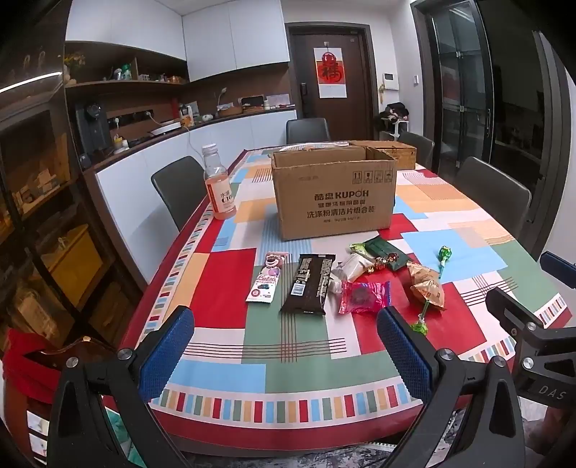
Question: How far is the surface at (408, 160) from where the picture was taken?
(A) 73.5 centimeters
(B) 126.1 centimeters
Answer: (A) 73.5 centimeters

Question: Depth of the surface at (239, 411) from the viewer?
(A) 19.1 centimeters
(B) 12.7 centimeters
Answer: (A) 19.1 centimeters

Question: The surface at (408, 160) and the surface at (216, 261): distance?
(A) 78.9 centimeters
(B) 114.9 centimeters
Answer: (A) 78.9 centimeters

Question: Work out how far the surface at (370, 186) is from the surface at (239, 411).
(A) 40.2 centimeters
(B) 81.8 centimeters
(C) 19.8 centimeters
(D) 166.4 centimeters
Answer: (A) 40.2 centimeters

Question: Determine whether the surface at (448, 282) is positioned farther from the camera than the surface at (216, 261).
(A) Yes
(B) No
Answer: (B) No

Question: Guess how far the surface at (262, 416) is from the lens.
(A) 18.5 centimeters
(B) 38.8 centimeters
(C) 81.4 centimeters
Answer: (A) 18.5 centimeters

